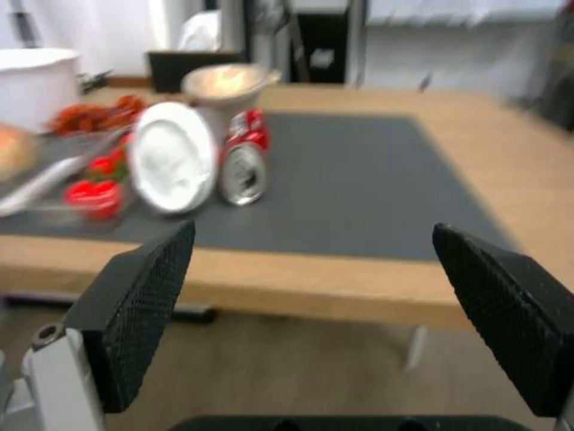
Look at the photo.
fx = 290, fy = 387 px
Checking the point at column 467, row 249 against the crushed red can near column 246, row 156, the farther from the camera turns out to be the crushed red can near column 246, row 156.
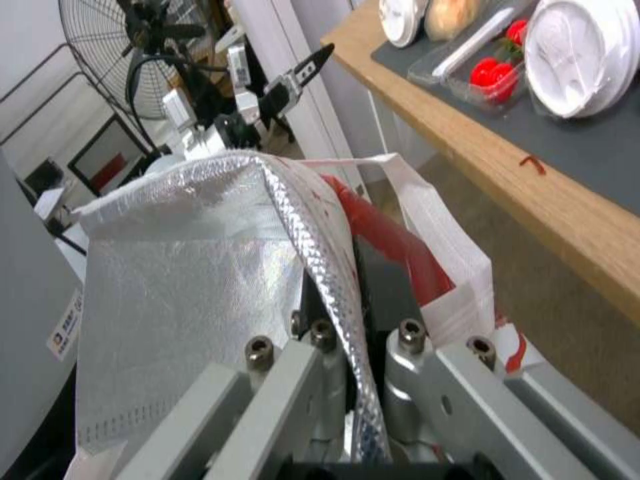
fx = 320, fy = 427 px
Checking the point at column 19, row 63 against the point at column 601, row 52, the farther from the camera turns out to be the point at column 19, row 63.
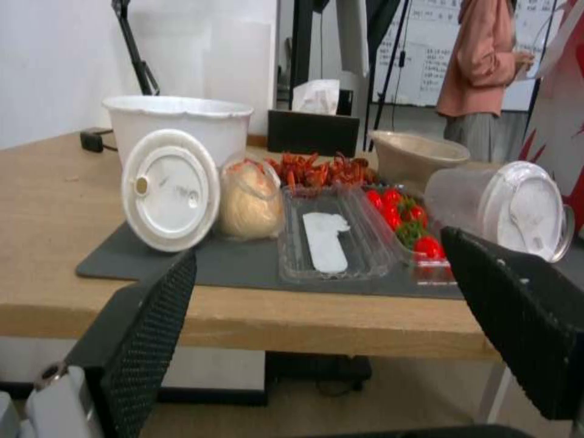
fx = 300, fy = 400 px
Checking the white-lidded cup near column 171, row 190 against the point at column 252, row 309, the farther from the camera turns out to be the white-lidded cup near column 171, row 190.
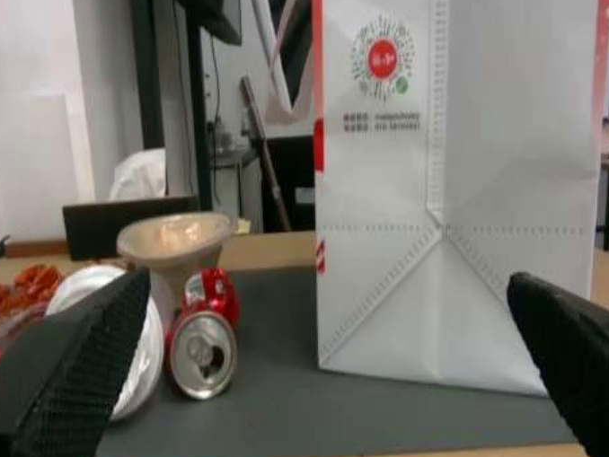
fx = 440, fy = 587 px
Checking the point at column 277, row 154 against the dented red can near column 204, row 346, the farther from the camera turns out to be the point at column 277, row 154.
